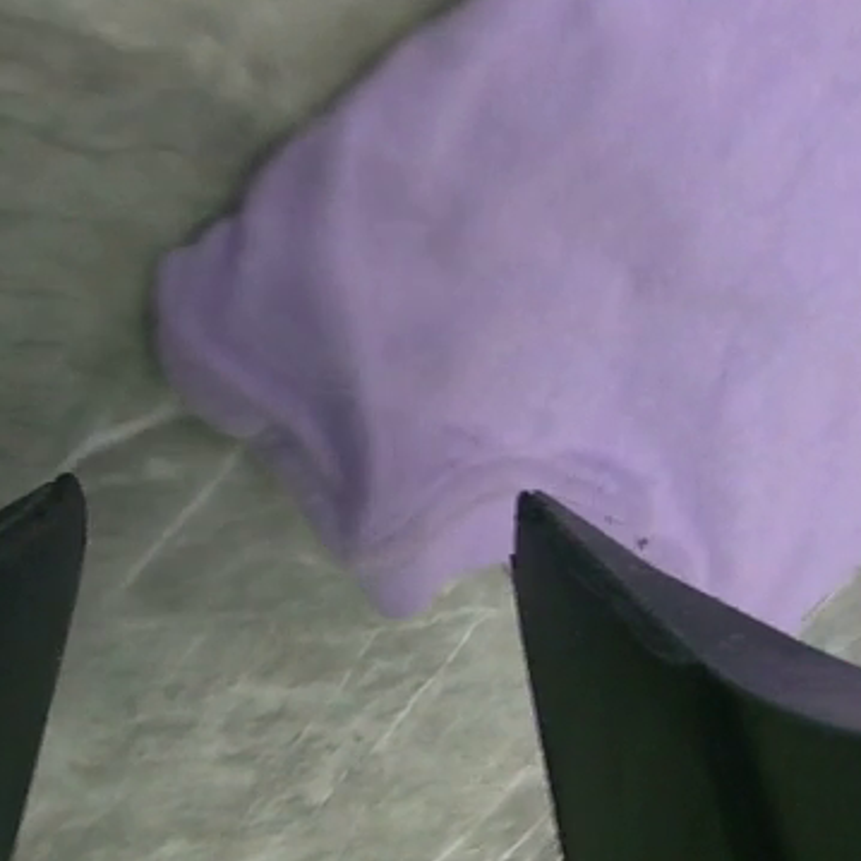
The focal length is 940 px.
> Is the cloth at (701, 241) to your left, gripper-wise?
No.
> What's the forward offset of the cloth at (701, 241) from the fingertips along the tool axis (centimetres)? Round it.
8
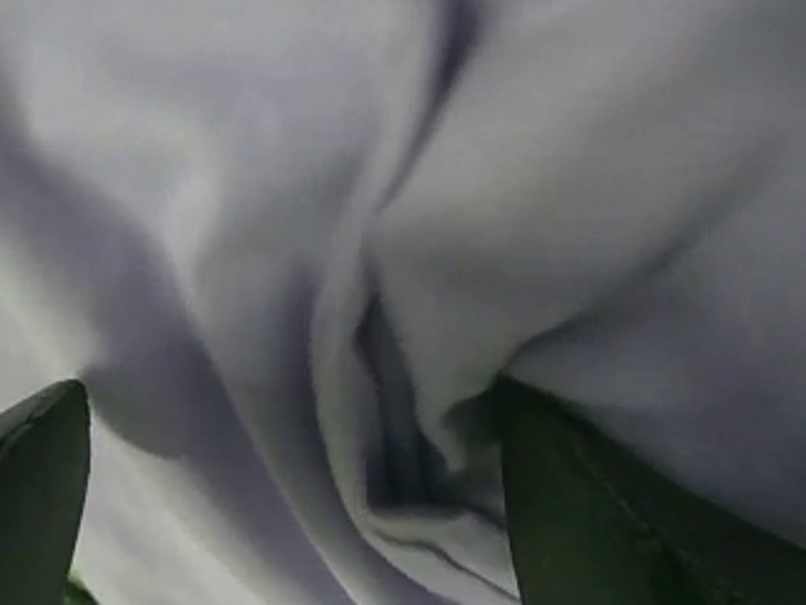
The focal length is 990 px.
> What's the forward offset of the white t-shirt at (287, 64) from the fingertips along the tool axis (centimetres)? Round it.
3
